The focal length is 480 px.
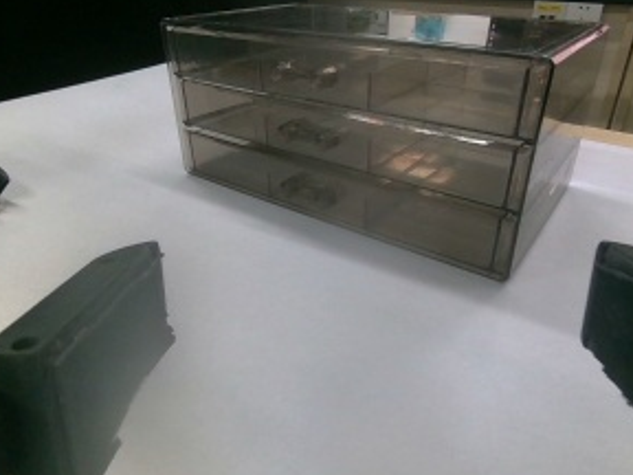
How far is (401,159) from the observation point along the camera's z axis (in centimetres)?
23.1

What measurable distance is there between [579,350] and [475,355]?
0.041m

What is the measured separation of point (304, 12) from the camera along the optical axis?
1.125 feet

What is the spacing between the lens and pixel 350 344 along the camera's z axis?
0.195 meters

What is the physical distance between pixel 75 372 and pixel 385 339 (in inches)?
5.82

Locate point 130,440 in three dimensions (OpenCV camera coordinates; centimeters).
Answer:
(-6.2, 6.8, 16.1)

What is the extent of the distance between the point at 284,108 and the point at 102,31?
81.0 centimetres

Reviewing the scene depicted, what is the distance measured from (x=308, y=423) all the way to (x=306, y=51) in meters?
0.174

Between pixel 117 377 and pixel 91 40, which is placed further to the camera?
pixel 91 40

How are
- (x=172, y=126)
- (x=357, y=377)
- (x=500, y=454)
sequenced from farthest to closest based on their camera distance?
(x=172, y=126) > (x=357, y=377) > (x=500, y=454)

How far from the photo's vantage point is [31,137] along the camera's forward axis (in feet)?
1.386

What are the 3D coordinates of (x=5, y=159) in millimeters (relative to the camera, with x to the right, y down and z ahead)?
(-245, -62, 380)

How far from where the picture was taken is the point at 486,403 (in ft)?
0.549

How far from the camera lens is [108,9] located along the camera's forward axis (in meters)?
0.903

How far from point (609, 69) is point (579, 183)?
1.186 m

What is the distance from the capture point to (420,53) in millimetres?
203

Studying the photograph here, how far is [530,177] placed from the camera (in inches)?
7.75

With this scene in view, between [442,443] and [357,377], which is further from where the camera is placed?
[357,377]

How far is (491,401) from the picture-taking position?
0.551 feet

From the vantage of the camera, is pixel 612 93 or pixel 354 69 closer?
pixel 354 69

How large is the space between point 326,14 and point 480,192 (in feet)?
0.678

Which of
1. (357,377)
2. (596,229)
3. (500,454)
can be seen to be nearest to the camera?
(500,454)

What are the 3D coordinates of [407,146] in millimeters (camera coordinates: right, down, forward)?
(44, -44, 226)
